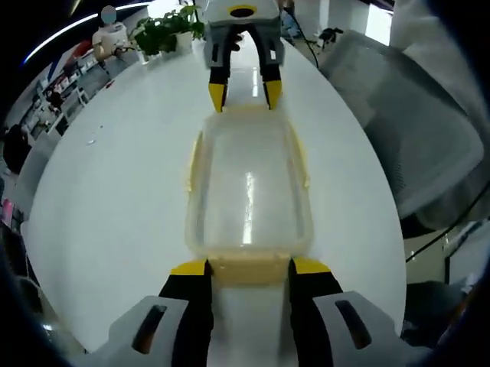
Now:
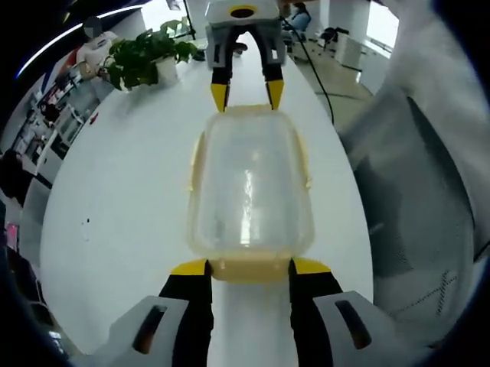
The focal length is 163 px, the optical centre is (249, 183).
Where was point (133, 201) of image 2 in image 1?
[152, 99]
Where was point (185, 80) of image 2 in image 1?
[197, 53]
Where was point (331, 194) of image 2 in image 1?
[312, 86]
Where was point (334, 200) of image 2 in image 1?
[315, 89]
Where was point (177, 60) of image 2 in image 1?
[192, 36]
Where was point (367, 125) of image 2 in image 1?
[337, 57]
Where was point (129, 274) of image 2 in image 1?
[129, 141]
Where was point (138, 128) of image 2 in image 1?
[159, 73]
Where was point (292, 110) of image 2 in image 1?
hidden
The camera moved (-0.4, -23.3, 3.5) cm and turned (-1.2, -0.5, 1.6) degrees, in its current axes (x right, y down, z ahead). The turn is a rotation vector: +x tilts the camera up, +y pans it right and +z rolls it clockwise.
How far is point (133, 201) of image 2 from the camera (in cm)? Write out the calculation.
In image 1: (152, 99)
Lens distortion: too large to triangulate
Estimated depth ~ 26.0 cm
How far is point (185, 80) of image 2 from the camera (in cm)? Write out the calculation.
In image 1: (197, 53)
Lens distortion: too large to triangulate
Estimated depth ~ 49.3 cm
